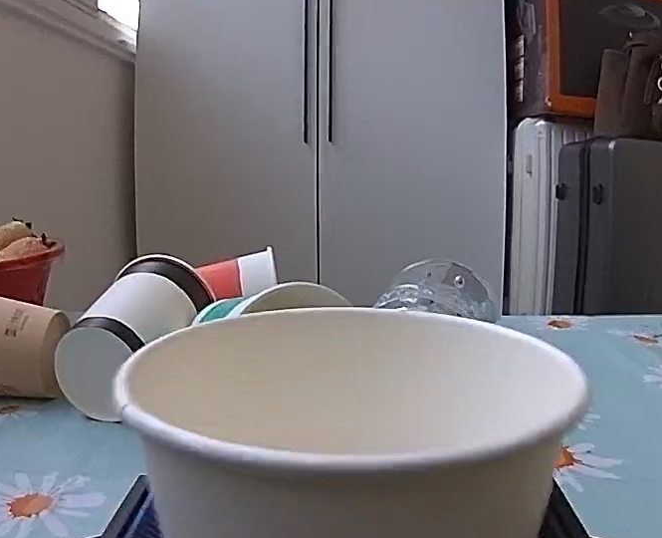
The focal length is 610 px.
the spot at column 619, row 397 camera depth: 1.0 feet.
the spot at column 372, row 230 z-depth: 5.3 feet.
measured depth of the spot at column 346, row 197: 5.3 feet.
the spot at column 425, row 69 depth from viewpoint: 5.1 feet.
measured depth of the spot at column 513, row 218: 5.2 feet.
